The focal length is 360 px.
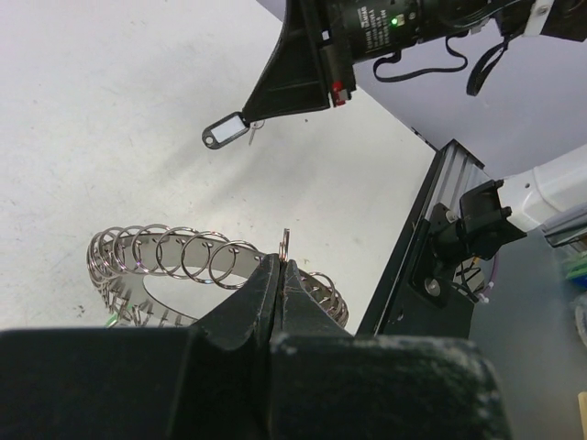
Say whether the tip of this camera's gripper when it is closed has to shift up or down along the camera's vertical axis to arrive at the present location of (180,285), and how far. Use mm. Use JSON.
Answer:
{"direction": "down", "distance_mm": 51}

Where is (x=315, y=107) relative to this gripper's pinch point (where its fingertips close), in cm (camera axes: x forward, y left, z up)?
(15.0, -2.4, 11.4)

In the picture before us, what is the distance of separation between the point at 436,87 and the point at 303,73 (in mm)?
551

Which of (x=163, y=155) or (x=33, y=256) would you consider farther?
(x=163, y=155)

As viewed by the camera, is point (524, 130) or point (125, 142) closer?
point (125, 142)

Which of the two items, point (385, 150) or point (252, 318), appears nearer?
point (252, 318)

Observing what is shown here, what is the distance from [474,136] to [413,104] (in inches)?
5.70

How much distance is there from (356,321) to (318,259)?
9.5 cm

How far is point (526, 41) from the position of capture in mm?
607

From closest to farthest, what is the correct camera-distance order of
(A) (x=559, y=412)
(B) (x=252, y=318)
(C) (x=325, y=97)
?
1. (B) (x=252, y=318)
2. (C) (x=325, y=97)
3. (A) (x=559, y=412)

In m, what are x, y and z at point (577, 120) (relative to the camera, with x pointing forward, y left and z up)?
(0.650, -0.521, 0.189)

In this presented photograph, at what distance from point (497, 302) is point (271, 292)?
2.082 feet

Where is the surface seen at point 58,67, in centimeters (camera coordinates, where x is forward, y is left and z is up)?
(45.9, 30.1, 20.2)

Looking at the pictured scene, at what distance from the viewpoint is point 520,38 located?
23.99 inches

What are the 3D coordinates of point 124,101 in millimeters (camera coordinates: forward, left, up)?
(479, 224, 164)

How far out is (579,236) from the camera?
742 millimetres

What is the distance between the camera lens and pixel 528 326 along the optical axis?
0.62 m

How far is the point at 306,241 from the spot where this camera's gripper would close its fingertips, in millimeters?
354

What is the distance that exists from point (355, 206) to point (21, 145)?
1.454ft

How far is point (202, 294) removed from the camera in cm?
40.5

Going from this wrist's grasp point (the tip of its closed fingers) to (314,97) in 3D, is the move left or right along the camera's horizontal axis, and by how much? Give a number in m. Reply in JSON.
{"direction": "right", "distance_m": 0.023}

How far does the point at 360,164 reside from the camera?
627 mm

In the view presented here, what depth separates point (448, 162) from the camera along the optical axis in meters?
0.76

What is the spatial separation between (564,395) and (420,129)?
56.0cm

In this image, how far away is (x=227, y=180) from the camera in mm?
493

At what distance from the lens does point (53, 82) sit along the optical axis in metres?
0.45

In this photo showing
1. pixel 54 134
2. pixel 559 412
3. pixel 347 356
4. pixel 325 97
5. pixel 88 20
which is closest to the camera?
pixel 347 356
